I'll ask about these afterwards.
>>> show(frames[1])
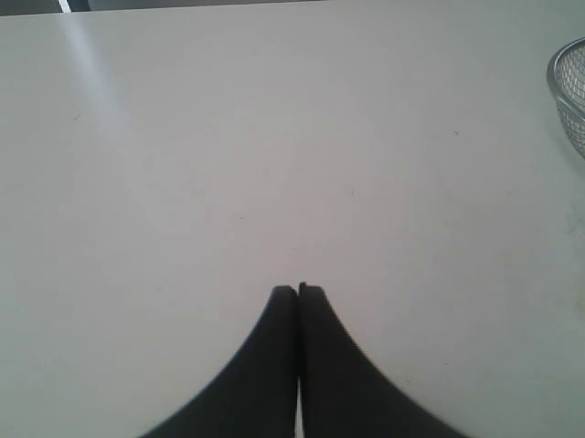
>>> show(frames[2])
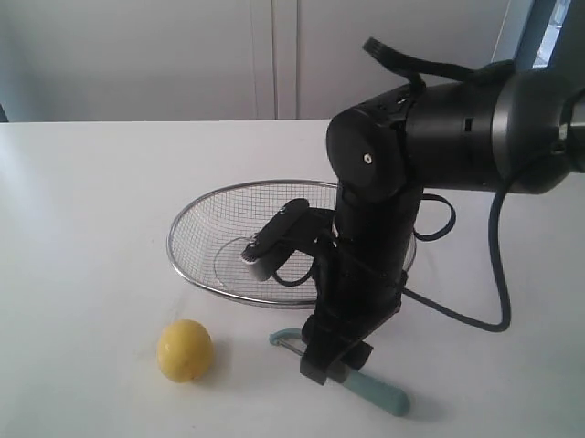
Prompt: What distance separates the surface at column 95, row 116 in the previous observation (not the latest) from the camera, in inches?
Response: 17.2 inches.

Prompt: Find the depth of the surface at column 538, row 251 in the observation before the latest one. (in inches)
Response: 11.5 inches.

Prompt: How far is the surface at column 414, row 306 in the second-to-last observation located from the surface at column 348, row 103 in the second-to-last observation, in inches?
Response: 9.2 inches.

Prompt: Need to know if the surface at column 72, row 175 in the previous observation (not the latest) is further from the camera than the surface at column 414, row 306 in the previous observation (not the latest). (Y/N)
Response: Y.

